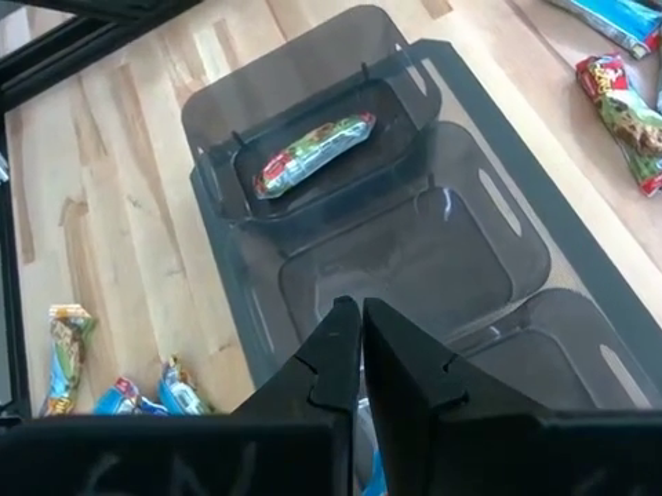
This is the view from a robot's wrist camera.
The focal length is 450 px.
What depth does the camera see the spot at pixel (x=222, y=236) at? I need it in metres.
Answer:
approx. 0.432 m
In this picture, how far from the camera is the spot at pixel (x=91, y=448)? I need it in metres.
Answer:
approx. 0.034 m
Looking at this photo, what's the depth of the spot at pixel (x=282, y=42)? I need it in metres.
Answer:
approx. 0.499 m
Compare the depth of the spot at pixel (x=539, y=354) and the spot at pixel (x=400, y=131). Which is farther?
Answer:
the spot at pixel (x=400, y=131)
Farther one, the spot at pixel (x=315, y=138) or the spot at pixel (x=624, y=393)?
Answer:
the spot at pixel (x=315, y=138)
